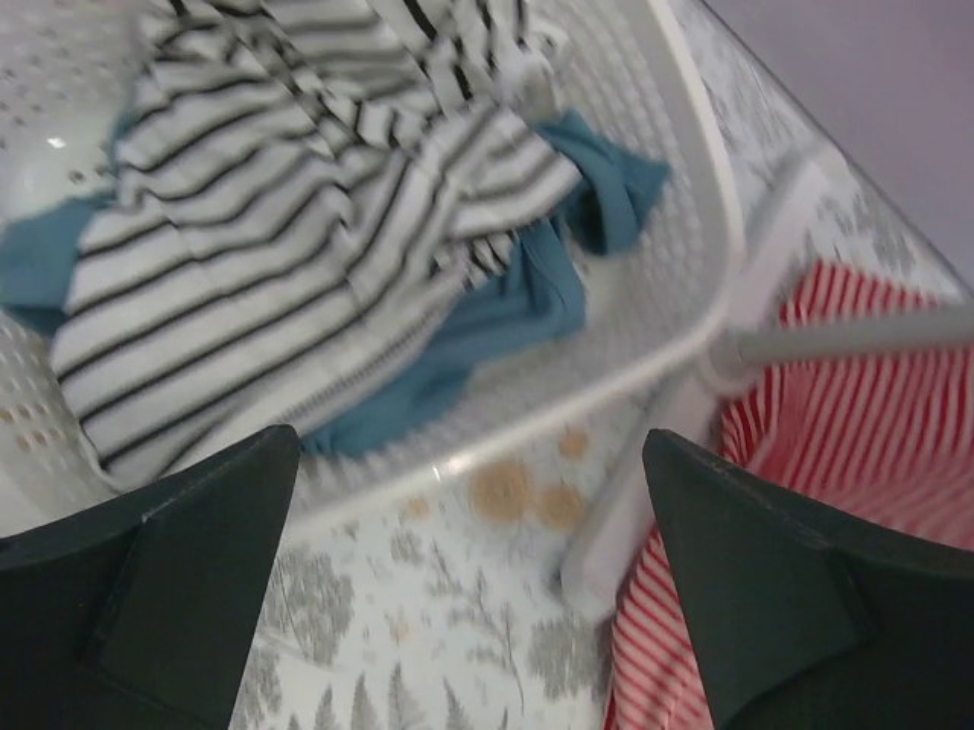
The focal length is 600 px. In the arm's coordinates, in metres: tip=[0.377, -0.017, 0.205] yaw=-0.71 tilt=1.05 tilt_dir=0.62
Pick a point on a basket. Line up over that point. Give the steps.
Basket: at (712, 228)
Where the gripper would land: (360, 442)
Error right in the picture ≈ 0.177 m
Error up in the picture ≈ 0.115 m
Picture right, in the arm's axes = (cos(yaw), sin(yaw)) = (cos(-0.71), sin(-0.71)) = (0.758, -0.652)
Picture up, in the arm's axes = (-sin(yaw), cos(yaw)) = (0.652, 0.758)
Move = error right × picture right + error up × picture up = 0.177 × (0.758, -0.652) + 0.115 × (0.652, 0.758) = (0.209, -0.028) m
New position = tip + move = (0.377, -0.017) + (0.209, -0.028) = (0.586, -0.045) m
Distance to move = √(0.209² + (-0.028)²) = 0.211 m
Lined up to begin with (within 0.02 m)? 0.211 ≥ 0.02, so no
